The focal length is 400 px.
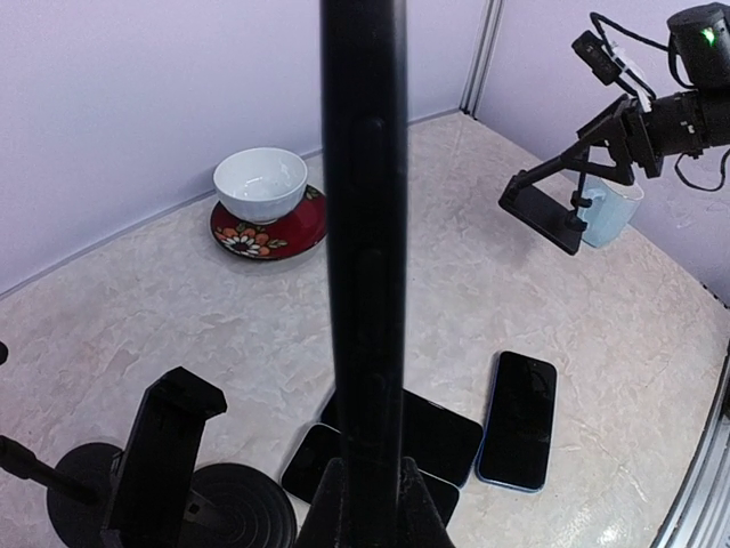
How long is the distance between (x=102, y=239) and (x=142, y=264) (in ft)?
0.37

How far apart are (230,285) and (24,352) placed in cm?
27.6

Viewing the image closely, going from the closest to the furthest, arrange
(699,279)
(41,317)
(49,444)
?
(49,444), (41,317), (699,279)

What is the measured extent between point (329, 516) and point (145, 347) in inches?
15.35

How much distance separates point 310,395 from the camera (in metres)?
0.37

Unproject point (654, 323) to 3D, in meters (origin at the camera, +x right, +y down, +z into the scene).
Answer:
(0.413, 0.070, 0.474)

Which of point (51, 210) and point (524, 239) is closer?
point (51, 210)

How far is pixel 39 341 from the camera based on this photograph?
0.36 metres

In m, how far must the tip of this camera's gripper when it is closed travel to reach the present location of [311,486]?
0.25

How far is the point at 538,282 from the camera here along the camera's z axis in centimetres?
50.3

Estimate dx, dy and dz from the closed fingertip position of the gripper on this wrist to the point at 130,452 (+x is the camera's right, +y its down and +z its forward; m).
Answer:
(-0.085, 0.013, 0.023)

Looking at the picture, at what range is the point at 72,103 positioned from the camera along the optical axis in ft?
1.16

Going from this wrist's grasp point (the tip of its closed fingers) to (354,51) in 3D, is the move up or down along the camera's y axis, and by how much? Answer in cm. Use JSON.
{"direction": "up", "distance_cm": 7.1}

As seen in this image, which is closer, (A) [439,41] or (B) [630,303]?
(B) [630,303]

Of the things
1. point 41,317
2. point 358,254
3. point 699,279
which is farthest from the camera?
point 699,279

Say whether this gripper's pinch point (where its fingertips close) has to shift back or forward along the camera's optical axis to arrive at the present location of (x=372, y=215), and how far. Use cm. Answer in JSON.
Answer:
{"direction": "back", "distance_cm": 5.4}

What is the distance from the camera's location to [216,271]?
1.514 feet

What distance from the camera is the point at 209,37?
1.382 feet

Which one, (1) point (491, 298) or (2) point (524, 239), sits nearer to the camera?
(1) point (491, 298)

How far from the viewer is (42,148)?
0.36 m

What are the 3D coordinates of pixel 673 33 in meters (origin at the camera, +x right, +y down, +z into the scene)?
(0.253, -0.198, 0.220)

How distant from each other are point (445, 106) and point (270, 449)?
2.556 ft

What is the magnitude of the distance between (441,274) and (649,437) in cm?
32.8

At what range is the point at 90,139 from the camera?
15.72 inches

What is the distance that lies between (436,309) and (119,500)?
0.39 m

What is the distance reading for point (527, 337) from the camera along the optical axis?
44.2cm

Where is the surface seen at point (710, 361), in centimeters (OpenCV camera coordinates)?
(50.9, 12.8, 43.4)
